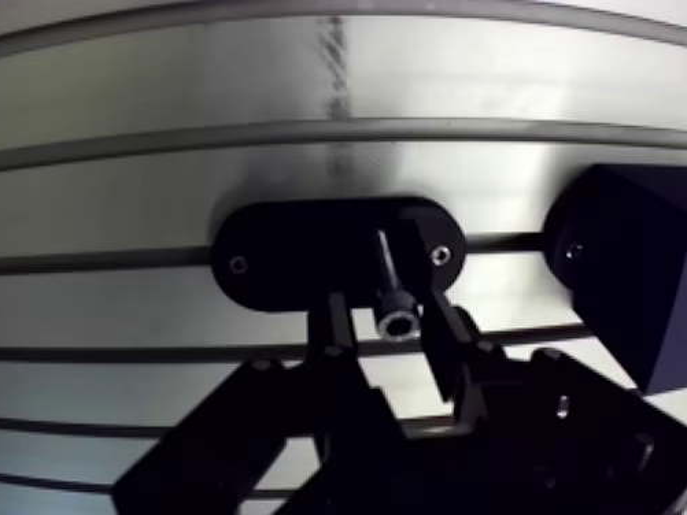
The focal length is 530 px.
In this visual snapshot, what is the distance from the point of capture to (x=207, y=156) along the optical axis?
0.199 m

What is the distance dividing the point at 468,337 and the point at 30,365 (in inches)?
8.41

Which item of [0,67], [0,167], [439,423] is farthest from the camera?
[439,423]

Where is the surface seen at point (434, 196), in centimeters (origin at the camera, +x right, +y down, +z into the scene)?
(3.7, -2.5, 21.5)

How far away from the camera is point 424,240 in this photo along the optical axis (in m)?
0.210

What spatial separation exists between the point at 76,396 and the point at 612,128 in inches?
11.58

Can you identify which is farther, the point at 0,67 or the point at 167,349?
the point at 167,349

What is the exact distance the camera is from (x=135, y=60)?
180 millimetres

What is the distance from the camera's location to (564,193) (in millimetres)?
220

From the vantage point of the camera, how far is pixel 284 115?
7.68 inches

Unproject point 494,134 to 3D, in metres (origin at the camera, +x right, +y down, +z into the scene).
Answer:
(0.064, -0.052, 0.213)

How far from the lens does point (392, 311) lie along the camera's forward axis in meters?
0.171

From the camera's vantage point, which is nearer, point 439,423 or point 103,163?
point 103,163

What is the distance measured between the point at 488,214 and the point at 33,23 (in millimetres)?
206

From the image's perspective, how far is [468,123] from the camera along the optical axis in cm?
21.0

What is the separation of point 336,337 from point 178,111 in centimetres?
10.9

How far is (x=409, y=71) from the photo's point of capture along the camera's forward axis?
193 mm

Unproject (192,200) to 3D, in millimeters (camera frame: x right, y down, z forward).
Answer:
(-61, -23, 206)

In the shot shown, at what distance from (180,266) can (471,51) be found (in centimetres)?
15.0

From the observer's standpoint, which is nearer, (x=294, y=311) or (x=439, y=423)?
(x=294, y=311)

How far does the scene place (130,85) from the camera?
18.4cm

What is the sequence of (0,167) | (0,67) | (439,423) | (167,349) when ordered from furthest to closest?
1. (439,423)
2. (167,349)
3. (0,167)
4. (0,67)
